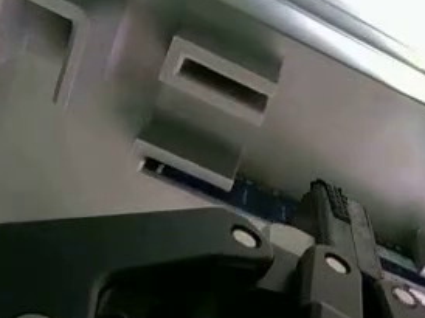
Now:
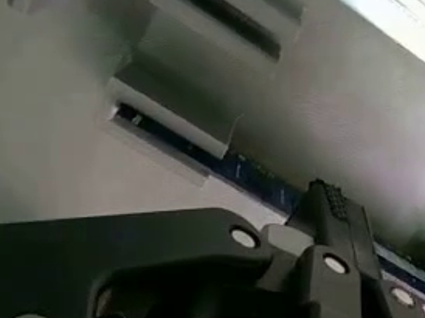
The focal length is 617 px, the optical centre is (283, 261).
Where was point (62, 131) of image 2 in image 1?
[105, 175]
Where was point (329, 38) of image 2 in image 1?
[308, 79]
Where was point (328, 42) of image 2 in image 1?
[308, 83]
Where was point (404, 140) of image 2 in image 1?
[382, 153]
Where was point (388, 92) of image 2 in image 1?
[363, 116]
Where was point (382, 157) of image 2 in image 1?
[366, 168]
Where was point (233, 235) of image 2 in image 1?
on the gripper
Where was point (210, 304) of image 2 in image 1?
moved
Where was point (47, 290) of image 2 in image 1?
on the gripper
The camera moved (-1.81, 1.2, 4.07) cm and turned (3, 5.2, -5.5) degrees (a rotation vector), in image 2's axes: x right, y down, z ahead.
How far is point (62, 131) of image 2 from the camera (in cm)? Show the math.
Match in image 1: (105, 175)
Lens distortion: small
With the camera's turn undone = (105, 175) rotated by (-3, -5.2, 5.5) degrees = (52, 186)
Disparity in y = 186 - 131 = 55 px
Pixels from centre = 186 - 261 = -75 px
Depth = (focal length * move down - pixels from centre * move ahead) / disparity = (617 * 1.2 - (-75) * 4.07) / 55 = (740.4 - (-305.25)) / 55 = 1045.65 / 55 = 19.0 cm
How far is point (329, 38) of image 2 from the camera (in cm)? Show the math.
Match in image 1: (308, 79)
Lens distortion: small
With the camera's turn undone = (308, 79) rotated by (-3, -5.2, 5.5) degrees = (268, 114)
Disparity in y = 114 - 38 = 76 px
Pixels from centre = 114 - 261 = -147 px
Depth = (focal length * move down - pixels from centre * move ahead) / disparity = (617 * 1.2 - (-147) * 4.07) / 76 = (740.4 - (-598.29)) / 76 = 1338.69 / 76 = 17.6 cm
